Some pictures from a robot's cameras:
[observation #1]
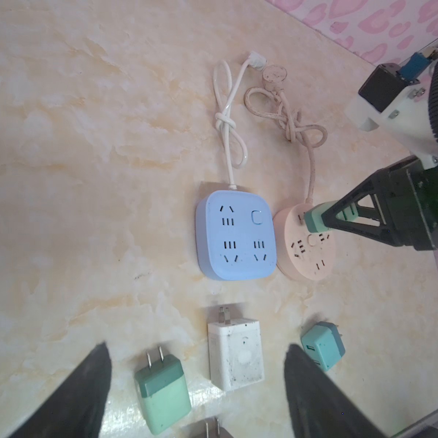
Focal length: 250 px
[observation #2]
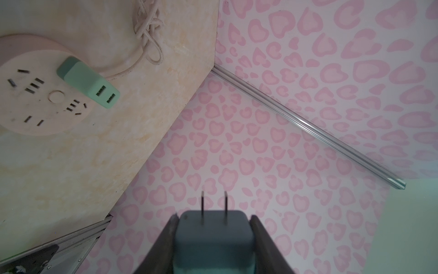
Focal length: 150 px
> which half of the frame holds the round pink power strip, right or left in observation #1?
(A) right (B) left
(A) right
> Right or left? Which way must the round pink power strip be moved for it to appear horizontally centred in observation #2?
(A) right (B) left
(A) right
